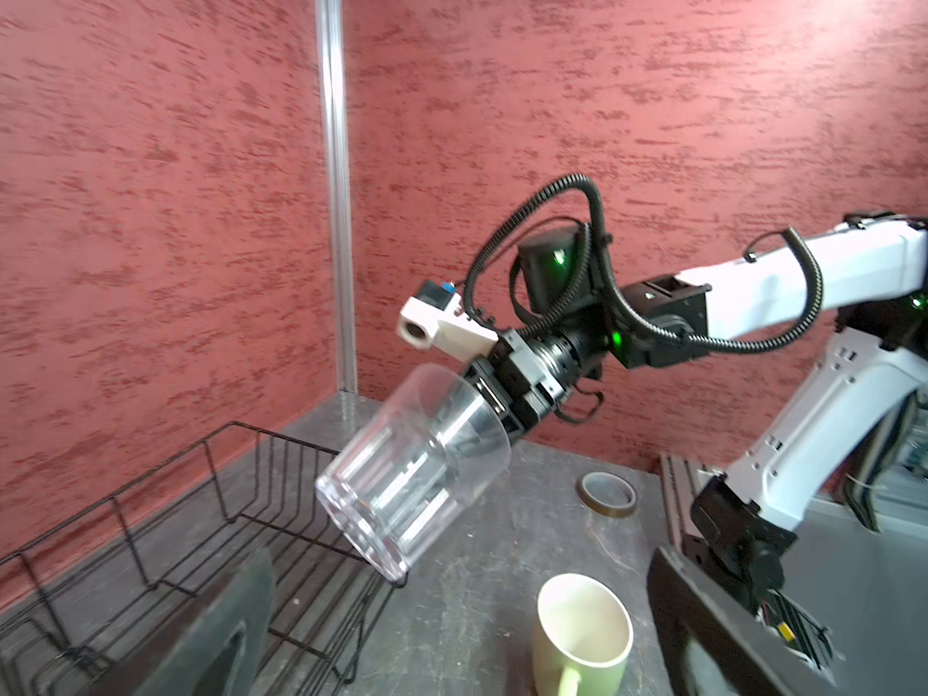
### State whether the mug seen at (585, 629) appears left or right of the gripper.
right

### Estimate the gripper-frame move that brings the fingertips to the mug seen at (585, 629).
right by 12.3 cm, down by 31.5 cm, forward by 16.0 cm

